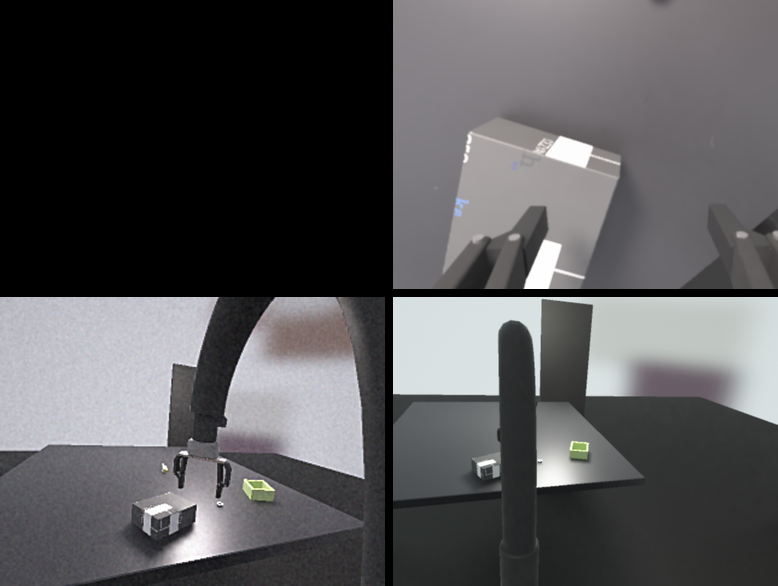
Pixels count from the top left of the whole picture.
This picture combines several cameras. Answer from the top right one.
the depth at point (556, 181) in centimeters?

Close to 20.1cm.

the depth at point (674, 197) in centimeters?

Close to 24.2cm.

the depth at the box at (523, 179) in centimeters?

Close to 20.3cm.

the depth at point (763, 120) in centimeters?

Close to 21.7cm.

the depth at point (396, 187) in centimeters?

Close to 27.0cm.

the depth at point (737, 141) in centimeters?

Close to 22.3cm.

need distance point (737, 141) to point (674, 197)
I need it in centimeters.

Best guess: 6.4cm.

